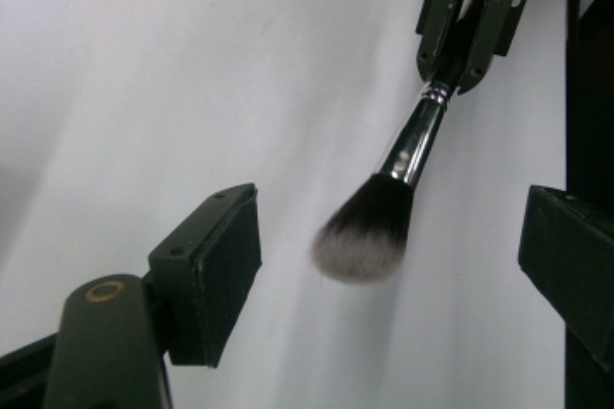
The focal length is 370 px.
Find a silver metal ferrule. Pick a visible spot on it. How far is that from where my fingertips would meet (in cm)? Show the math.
Where the fingertips would meet: pixel (386, 211), depth ≈ 11.2 cm
Silver metal ferrule: pixel (410, 149), depth ≈ 12.2 cm
Ahead = object depth - fingertip depth = 12.2 - 11.2 = 1.0 cm
Right of the fingertips ≈ 0.9 cm
Down from the fingertips ≈ -2.0 cm
Distance = √(ahead² + right² + down²) = √(1.0² + 0.9² + (-2.0)²) = 2.4 cm
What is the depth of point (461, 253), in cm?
21.2
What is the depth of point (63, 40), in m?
0.20
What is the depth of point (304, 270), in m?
0.19
